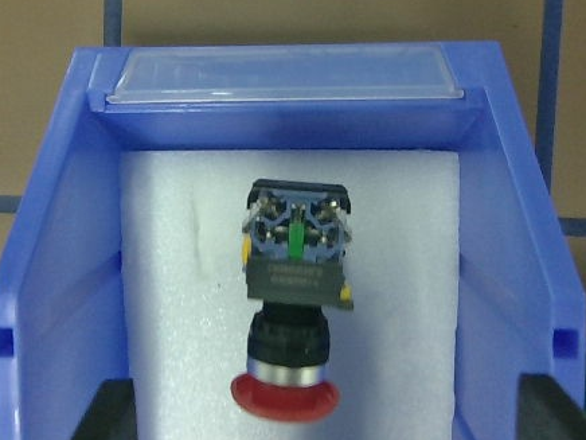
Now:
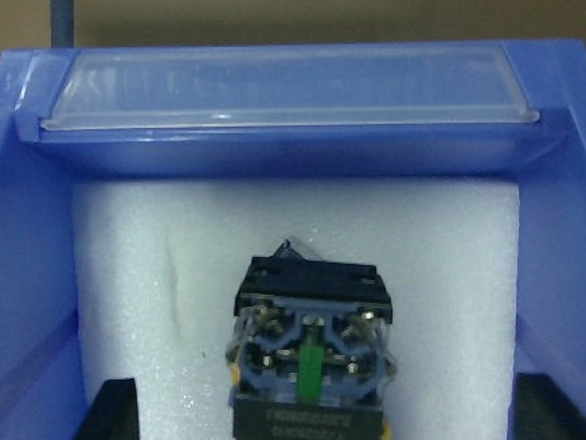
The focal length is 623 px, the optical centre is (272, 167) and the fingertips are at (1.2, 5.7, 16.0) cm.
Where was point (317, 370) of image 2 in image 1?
[300, 239]
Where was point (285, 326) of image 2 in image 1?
[280, 210]
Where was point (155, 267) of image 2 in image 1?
[182, 216]
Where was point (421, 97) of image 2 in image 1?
[380, 80]
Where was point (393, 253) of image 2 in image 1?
[364, 205]
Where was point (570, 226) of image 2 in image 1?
[488, 178]
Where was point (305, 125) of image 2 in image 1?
[297, 100]
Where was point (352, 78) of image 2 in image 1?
[331, 67]
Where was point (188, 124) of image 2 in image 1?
[212, 99]
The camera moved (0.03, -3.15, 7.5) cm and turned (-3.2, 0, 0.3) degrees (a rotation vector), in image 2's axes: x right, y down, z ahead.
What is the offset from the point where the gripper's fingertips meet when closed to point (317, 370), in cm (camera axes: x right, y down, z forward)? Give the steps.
Same point in image 1: (300, 239)
Lens distortion: small
Corrected for the turn = (300, 239) rotated by (3.2, 0, -0.3) degrees = (300, 204)
Parallax in y = 204 - 370 = -166 px
Pixels from centre = 204 - 167 = 37 px
Depth = (focal length * move down - pixels from centre * move ahead) / parallax = (623 * (-3.15) - 37 * 7.5) / (-166) = (-1962.45 - 277.5) / (-166) = -2239.95 / (-166) = 13.5 cm
Right of the camera = (x - centre x) * depth / focal length = (317 - 272) * 13.5 / 623 = 1.0 cm
Down from the camera = (y - centre y) * depth / focal length = (370 - 167) * 13.5 / 623 = 4.4 cm
Offset = (right, down, depth) - fingertips = (1.0, 4.4, 13.5) - (1.2, 5.7, 16.0) = (-0.2, -1.3, -2.5) cm
Between the fingers? maybe
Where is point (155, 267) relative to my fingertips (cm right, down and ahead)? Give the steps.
Same point in image 1: (182, 216)
Lens distortion: small
Corrected for the turn = (182, 216) rotated by (3.2, 0, -0.3) degrees = (182, 182)
Parallax in y = 182 - 267 = -85 px
Pixels from centre = 182 - 167 = 15 px
Depth = (focal length * move down - pixels from centre * move ahead) / parallax = (623 * (-3.15) - 15 * 7.5) / (-85) = (-1962.45 - 112.5) / (-85) = -2074.95 / (-85) = 24.4 cm
Right of the camera = (x - centre x) * depth / focal length = (155 - 272) * 24.4 / 623 = -4.6 cm
Down from the camera = (y - centre y) * depth / focal length = (267 - 167) * 24.4 / 623 = 3.9 cm
Offset = (right, down, depth) - fingertips = (-4.6, 3.9, 24.4) - (1.2, 5.7, 16.0) = (-5.8, -1.8, 8.4) cm
Between the fingers? no
